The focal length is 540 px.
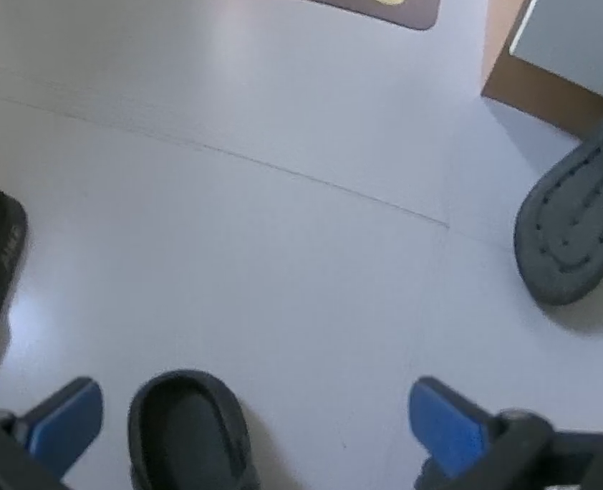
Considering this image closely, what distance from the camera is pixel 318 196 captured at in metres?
0.558

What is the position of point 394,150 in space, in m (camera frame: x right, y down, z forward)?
(0.108, -0.110, 0.603)

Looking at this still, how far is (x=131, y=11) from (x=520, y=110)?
561 millimetres

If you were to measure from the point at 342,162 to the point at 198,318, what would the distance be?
0.776ft

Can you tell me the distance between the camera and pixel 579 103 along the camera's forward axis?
23.72 inches

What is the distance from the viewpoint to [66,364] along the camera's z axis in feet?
1.444

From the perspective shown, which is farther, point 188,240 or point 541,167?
point 541,167

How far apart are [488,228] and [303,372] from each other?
0.264 meters

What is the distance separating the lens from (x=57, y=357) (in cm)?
44.2

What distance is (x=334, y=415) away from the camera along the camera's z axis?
0.450m

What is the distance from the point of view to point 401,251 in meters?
0.538

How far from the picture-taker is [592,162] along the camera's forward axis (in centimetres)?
51.8

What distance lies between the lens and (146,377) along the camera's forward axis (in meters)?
0.445

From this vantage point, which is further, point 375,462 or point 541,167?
point 541,167

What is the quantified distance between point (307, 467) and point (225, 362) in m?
0.118

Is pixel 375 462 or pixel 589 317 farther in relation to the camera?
pixel 589 317

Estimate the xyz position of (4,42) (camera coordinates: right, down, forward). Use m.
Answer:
(-0.422, -0.298, 0.639)
